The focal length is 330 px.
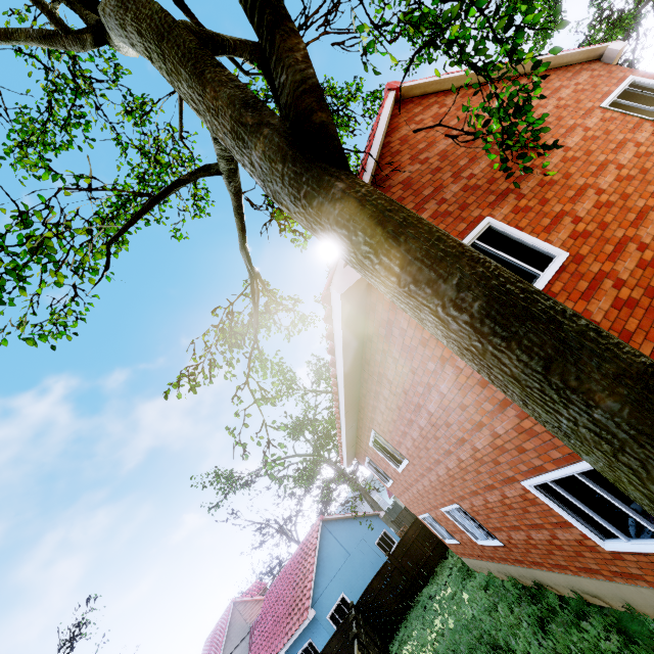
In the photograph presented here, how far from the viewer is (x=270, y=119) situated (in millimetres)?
2473

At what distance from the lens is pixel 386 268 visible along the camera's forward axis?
197cm

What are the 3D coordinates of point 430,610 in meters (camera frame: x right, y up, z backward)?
(4.63, -12.67, -14.61)

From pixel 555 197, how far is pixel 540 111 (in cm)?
320

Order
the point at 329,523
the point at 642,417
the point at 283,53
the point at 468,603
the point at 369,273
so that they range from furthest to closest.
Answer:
1. the point at 329,523
2. the point at 468,603
3. the point at 283,53
4. the point at 369,273
5. the point at 642,417

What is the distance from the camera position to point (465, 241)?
5398 millimetres

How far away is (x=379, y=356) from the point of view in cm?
647

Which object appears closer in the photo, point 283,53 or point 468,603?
point 283,53

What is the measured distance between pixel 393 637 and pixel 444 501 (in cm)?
1212

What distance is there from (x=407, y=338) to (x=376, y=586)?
18.3 meters

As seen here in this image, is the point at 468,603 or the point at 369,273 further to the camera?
the point at 468,603

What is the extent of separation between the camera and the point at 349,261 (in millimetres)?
2199

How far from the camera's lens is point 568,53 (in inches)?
335

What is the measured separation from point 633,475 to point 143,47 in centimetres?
483

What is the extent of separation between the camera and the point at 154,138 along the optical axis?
32.3 feet

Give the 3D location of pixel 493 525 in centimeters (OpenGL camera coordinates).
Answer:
(415, -496, -816)

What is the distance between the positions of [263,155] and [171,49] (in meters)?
1.48

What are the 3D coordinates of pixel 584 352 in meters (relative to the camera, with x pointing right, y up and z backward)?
(1.23, -0.12, -1.56)

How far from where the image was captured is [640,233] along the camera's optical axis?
531 cm

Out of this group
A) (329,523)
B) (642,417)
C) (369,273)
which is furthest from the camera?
(329,523)

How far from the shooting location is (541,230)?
548cm

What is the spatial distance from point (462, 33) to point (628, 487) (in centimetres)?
557

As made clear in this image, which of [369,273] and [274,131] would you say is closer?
[369,273]
